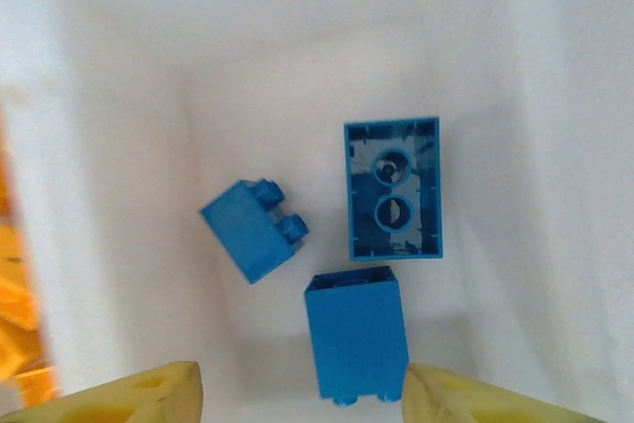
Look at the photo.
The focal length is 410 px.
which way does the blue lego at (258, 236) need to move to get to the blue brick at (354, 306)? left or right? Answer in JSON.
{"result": "right"}
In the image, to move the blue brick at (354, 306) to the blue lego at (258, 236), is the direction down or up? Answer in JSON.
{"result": "up"}
